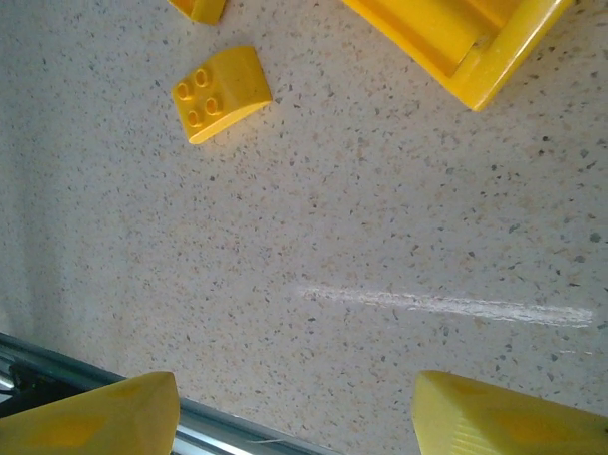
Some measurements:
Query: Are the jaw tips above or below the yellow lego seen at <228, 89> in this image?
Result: below
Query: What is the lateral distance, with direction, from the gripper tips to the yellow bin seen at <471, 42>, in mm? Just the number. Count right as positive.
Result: 57
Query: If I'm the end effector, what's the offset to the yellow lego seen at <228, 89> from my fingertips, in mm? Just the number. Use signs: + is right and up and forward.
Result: -34, 54, 155
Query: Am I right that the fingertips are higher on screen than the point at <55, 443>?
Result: yes
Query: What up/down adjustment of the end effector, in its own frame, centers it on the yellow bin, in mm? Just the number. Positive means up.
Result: 75
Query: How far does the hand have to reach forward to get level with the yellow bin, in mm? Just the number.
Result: 73
